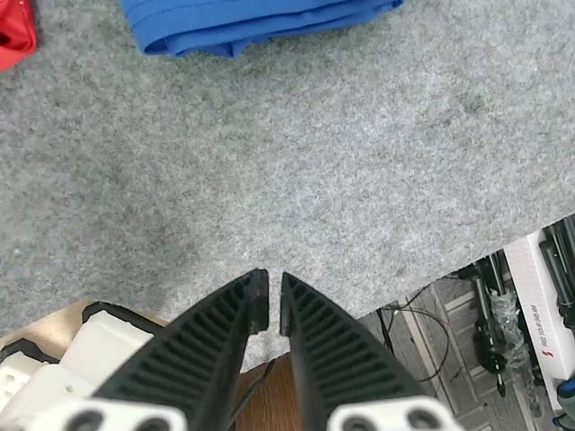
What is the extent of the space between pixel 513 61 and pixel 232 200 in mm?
191

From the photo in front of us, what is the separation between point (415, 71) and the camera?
240 millimetres

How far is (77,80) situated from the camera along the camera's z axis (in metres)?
0.214

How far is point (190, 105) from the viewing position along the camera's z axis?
0.225 m

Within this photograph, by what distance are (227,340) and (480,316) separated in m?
1.164

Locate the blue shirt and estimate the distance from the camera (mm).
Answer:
[261, 21], 194 mm

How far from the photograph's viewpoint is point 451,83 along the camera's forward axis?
24.6 centimetres

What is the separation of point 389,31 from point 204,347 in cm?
20.8

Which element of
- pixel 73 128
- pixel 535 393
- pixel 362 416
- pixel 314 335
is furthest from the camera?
pixel 535 393

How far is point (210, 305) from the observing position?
109 millimetres

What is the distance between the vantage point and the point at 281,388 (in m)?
0.410

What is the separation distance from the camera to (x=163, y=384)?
0.082 m

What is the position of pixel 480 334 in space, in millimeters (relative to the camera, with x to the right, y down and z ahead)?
(536, 334, 1117)

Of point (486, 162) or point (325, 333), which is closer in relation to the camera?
point (325, 333)

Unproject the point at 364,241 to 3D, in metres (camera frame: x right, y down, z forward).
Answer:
(0.052, 0.019, 0.263)

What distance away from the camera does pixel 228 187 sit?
240mm

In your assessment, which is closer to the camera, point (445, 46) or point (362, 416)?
point (362, 416)

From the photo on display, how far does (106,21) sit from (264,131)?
0.098 meters
